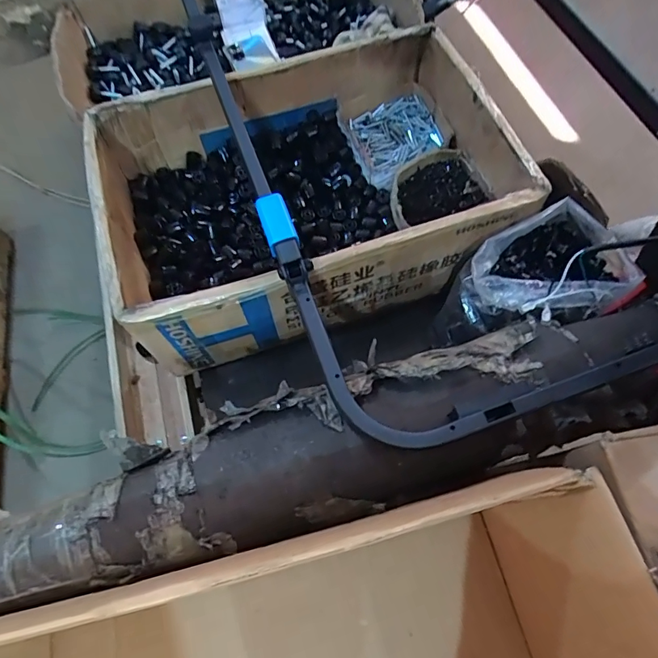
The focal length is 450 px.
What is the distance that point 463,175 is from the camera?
26.14 inches

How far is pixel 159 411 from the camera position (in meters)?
0.667

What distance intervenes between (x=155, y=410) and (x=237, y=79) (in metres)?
0.479

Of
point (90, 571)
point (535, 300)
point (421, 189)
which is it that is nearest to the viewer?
point (90, 571)

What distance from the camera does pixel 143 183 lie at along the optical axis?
71.6cm

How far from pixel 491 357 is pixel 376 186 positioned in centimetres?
36.0

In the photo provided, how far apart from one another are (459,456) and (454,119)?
1.679 feet

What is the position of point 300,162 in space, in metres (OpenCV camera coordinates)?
(-0.044, -0.257, 0.700)

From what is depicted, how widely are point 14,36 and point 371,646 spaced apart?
1149 millimetres

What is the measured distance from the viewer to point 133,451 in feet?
1.411

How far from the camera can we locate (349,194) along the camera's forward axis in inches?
27.55

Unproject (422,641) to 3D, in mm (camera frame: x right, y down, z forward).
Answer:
(103, 343, 497)

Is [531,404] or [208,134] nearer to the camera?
[531,404]

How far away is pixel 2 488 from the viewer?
1.224 m

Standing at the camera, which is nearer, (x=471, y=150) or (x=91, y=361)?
(x=471, y=150)

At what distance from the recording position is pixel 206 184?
70.5 centimetres

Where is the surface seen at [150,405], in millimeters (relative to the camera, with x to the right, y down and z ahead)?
(-263, 113, 668)

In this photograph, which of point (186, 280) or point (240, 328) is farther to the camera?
point (186, 280)

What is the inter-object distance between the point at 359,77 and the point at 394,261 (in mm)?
330

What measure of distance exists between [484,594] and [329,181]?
1.921 ft

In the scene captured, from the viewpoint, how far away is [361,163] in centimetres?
68.7

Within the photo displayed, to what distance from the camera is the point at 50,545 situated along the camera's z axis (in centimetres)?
37.9

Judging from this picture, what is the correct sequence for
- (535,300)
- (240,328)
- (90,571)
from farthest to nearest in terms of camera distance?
(240,328), (535,300), (90,571)
